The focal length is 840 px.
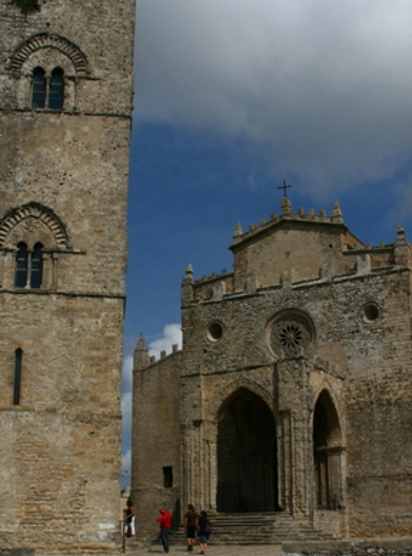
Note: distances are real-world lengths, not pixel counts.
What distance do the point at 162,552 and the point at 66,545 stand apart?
3438mm

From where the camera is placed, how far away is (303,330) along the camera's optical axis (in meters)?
30.4

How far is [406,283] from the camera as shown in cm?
2864

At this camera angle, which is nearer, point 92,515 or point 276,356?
point 92,515

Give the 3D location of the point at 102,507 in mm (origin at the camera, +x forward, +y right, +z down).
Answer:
(19044, -2339, 5178)

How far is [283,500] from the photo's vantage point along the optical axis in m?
26.4

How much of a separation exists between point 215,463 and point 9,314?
39.0 feet

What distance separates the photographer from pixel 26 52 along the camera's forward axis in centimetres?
2179

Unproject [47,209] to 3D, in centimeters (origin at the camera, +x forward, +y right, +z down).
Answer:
(2069, -390, -168)

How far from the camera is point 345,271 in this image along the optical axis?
108 feet

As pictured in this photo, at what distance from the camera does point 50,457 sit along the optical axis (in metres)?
19.0

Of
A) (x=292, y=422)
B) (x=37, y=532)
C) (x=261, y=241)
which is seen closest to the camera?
(x=37, y=532)

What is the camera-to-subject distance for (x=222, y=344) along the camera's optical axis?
31.2 meters

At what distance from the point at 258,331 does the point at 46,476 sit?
521 inches

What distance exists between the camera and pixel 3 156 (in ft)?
68.8

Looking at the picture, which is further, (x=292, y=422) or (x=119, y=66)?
(x=292, y=422)

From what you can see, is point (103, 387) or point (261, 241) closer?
point (103, 387)

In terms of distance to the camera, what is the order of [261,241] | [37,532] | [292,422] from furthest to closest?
[261,241]
[292,422]
[37,532]

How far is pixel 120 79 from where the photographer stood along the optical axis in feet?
71.4

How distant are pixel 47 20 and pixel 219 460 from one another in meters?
17.9

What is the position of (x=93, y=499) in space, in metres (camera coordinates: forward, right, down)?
(19.04, -2.53, 4.98)

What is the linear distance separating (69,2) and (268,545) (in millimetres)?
15980

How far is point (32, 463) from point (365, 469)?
1341cm
